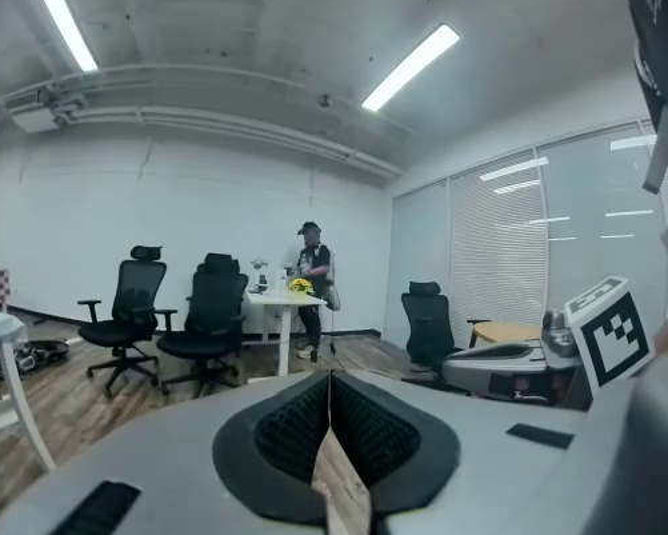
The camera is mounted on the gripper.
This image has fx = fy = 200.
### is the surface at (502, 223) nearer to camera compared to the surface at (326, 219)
yes

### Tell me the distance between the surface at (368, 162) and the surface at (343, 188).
0.59 meters

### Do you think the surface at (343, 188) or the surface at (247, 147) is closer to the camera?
The surface at (247, 147) is the nearer one.

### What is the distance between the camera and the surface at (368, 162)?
I'd estimate 2.80 meters.

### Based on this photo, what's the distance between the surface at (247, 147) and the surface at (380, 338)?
Roughly 3.65 meters in a straight line.

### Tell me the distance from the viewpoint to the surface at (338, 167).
Maybe 3.15 meters.

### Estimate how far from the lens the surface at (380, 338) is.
Its depth is about 3.26 meters.

